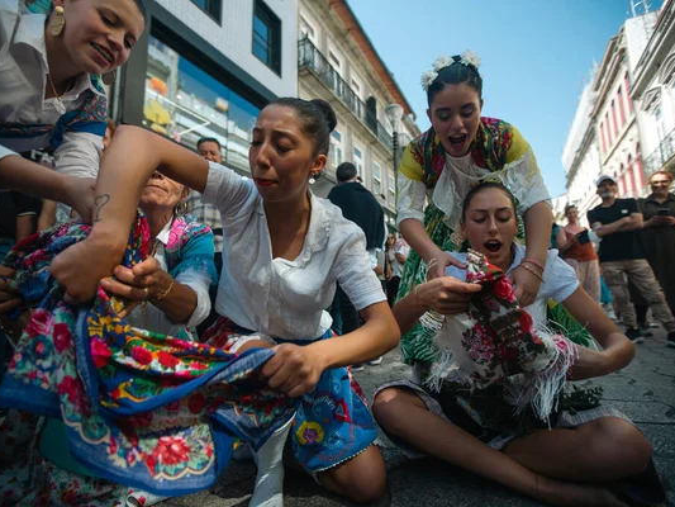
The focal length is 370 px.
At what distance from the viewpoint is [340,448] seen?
130cm

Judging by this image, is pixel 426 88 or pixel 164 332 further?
pixel 426 88

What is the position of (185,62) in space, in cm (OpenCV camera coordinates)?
(-289, -362, 705)

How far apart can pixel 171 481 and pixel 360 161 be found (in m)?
14.9

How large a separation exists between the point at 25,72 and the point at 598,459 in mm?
2161

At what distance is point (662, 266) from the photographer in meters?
4.14

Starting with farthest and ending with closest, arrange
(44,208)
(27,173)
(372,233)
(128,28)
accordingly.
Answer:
(372,233) → (44,208) → (128,28) → (27,173)

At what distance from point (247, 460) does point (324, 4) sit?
13.8 meters

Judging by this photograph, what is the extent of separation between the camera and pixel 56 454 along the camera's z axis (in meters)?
1.01

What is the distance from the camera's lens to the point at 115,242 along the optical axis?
2.81 feet

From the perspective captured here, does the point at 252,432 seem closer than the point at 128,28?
Yes

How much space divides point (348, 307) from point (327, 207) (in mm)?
2258

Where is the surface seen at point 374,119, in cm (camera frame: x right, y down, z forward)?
(158, -575, 1603)

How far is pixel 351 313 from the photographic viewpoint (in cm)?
366

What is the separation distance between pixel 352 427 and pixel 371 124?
1578 cm

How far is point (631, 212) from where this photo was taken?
172 inches

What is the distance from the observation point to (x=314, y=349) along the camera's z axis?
1.01 m

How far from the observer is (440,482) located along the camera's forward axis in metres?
1.32

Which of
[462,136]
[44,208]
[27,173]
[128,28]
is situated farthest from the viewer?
[44,208]

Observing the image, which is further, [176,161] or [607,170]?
[607,170]

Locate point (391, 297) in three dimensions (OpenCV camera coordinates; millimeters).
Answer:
(879, 705, 6024)

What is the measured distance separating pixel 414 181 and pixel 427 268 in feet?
1.80

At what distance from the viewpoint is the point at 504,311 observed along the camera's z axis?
46.0 inches
